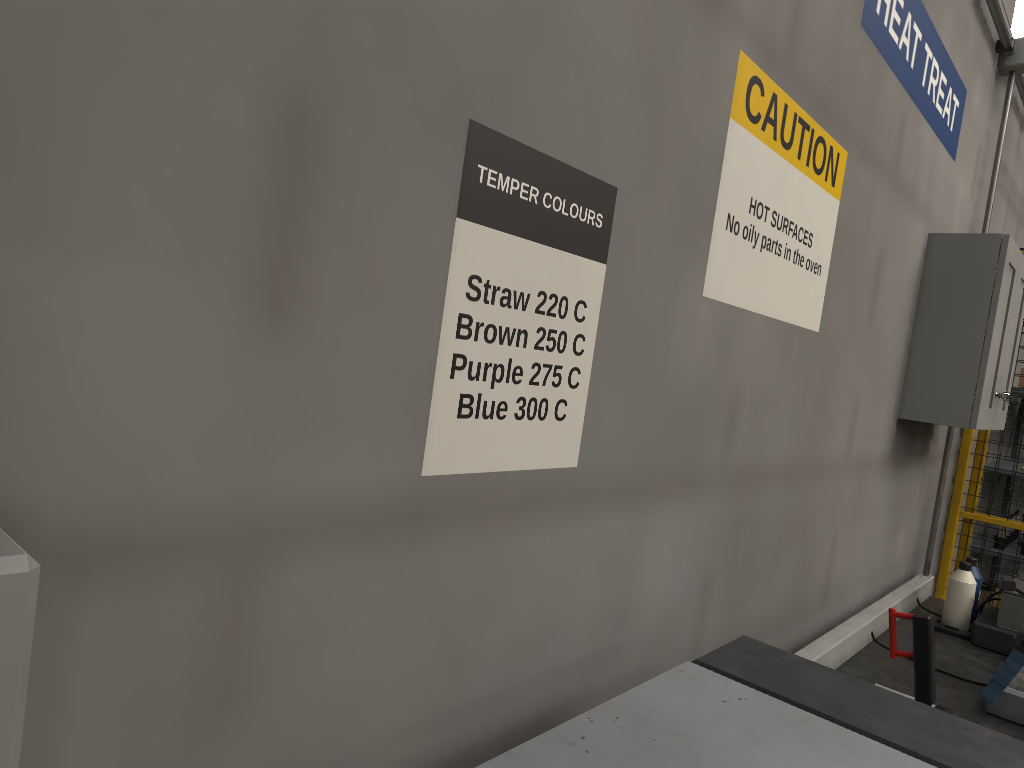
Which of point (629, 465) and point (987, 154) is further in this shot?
point (987, 154)

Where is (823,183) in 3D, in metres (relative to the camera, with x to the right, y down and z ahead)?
(0.685, -0.441, 1.608)

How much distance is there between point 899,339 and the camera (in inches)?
89.09

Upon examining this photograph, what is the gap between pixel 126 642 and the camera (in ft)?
1.971

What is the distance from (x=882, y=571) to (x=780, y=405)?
1293 mm

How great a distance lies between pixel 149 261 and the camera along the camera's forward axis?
22.54 inches

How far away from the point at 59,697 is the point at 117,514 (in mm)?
145

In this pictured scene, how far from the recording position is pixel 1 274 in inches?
19.74

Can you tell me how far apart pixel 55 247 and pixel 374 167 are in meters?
0.297

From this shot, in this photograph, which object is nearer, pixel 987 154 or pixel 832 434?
pixel 832 434

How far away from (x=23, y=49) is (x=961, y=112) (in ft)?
9.069

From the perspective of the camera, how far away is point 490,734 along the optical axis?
38.83 inches

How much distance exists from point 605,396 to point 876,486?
1.614m

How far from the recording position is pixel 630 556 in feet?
3.945

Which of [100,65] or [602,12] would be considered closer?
[100,65]

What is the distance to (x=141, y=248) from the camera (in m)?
0.567

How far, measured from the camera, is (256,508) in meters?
0.673

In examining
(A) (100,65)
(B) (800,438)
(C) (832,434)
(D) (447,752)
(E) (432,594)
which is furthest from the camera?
(C) (832,434)

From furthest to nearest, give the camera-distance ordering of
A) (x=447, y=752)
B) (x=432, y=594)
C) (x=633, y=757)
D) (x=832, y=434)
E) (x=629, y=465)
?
(x=832, y=434) > (x=629, y=465) > (x=447, y=752) > (x=432, y=594) > (x=633, y=757)

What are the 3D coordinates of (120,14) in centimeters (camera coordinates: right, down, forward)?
(-28.6, -27.0, 53.3)

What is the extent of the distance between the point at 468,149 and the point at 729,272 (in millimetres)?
685

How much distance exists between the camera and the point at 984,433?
3.217m

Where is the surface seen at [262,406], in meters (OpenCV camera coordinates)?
(-0.226, 0.020, 0.663)
